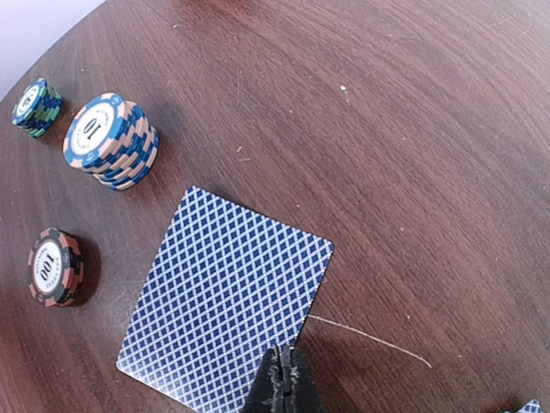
How much greater is the camera distance to pixel (158, 90) than to pixel (507, 203) in centimeters? Format: JSON
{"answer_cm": 5.2}
depth of pixel (247, 231)
In centimeters, please. Format: JSON
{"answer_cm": 10.9}
Please give distance of pixel (102, 108) from pixel (347, 218). In centimeters, please. Format: JSON
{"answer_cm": 12.1}
Tell me how far it is between pixel (247, 231) and pixel (283, 269). In centimeters, please. Format: JSON
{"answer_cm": 2.0}
What depth does the camera see pixel (440, 346) at in centimeters? Format: JSON
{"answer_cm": 8.7}
